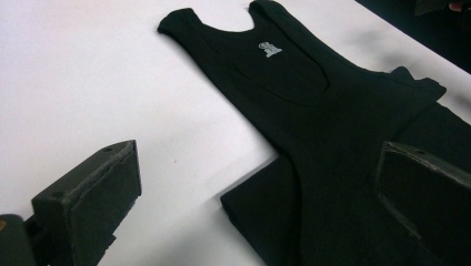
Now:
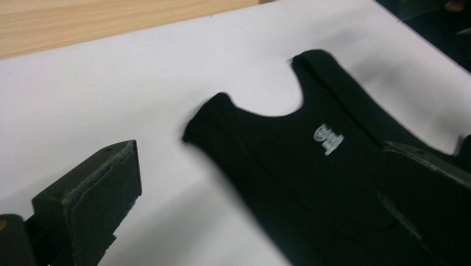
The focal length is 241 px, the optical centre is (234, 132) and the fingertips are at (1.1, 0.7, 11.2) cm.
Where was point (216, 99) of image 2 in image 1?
[183, 12]
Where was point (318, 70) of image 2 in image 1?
[270, 13]
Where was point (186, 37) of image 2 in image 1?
out of view
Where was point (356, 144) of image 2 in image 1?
[291, 54]
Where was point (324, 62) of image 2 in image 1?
[276, 9]
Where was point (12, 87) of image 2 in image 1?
out of view
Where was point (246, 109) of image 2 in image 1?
[208, 25]
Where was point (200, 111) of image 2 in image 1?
[170, 15]
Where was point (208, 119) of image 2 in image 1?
[177, 24]
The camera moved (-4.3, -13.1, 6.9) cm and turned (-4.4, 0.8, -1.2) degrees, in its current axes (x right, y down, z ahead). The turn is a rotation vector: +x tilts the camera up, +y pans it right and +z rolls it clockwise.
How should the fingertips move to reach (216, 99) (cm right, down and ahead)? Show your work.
Same point in image 1: (183, 12)
Lens distortion: small
With the camera's turn undone = (183, 12) rotated by (4.4, -0.8, 1.2) degrees = (180, -14)
Shift in y = -14 - 99 = -113 px
Pixels from centre = -14 - 132 = -146 px
Depth = (focal length * move down - pixels from centre * move ahead) / shift = (241 * (-13.1) - (-146) * 6.9) / (-113) = (-3157.1 - (-1007.4)) / (-113) = -2149.7 / (-113) = 19.0 cm
Right of the camera = (x - centre x) * depth / focal length = (216 - 234) * 19.0 / 241 = -1.4 cm
Down from the camera = (y - centre y) * depth / focal length = (99 - 132) * 19.0 / 241 = -2.6 cm
Offset = (right, down, depth) - fingertips = (-1.4, -2.6, 19.0) - (1.1, 0.7, 11.2) = (-2.5, -3.3, 7.8) cm
Between the fingers? no
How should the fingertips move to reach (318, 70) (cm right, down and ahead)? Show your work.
Same point in image 1: (270, 13)
Lens distortion: small
With the camera's turn undone = (270, 13) rotated by (4.4, -0.8, 1.2) degrees = (271, -10)
Shift in y = -10 - 70 = -80 px
Pixels from centre = -10 - 132 = -142 px
Depth = (focal length * move down - pixels from centre * move ahead) / shift = (241 * (-13.1) - (-142) * 6.9) / (-80) = (-3157.1 - (-979.8)) / (-80) = -2177.3 / (-80) = 27.2 cm
Right of the camera = (x - centre x) * depth / focal length = (318 - 234) * 27.2 / 241 = 9.5 cm
Down from the camera = (y - centre y) * depth / focal length = (70 - 132) * 27.2 / 241 = -7.0 cm
Offset = (right, down, depth) - fingertips = (9.5, -7.0, 27.2) - (1.1, 0.7, 11.2) = (8.4, -7.7, 16.0) cm
Between the fingers? no
